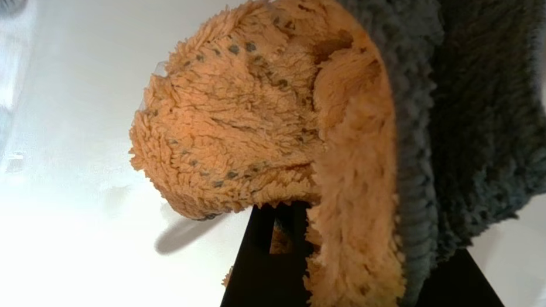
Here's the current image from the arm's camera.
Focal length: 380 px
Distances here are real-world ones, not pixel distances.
Give me the direct distance from the spot at (4, 198) to the spot at (169, 263). roughly 0.106 m
If you measured straight from the spot at (537, 270) to the spot at (222, 246) with a ruler, what would you get? Estimated: 0.226 m.
Find the distance between the spot at (169, 263) and the camera. Depth: 0.249 m.
Along the viewing direction, how far away is the spot at (4, 198)? It's 0.242 m away.
Give me the depth of the spot at (537, 270). I'd estimate 0.260 m.
Depth estimate for the spot at (132, 221), please. I'd say 0.245 m.
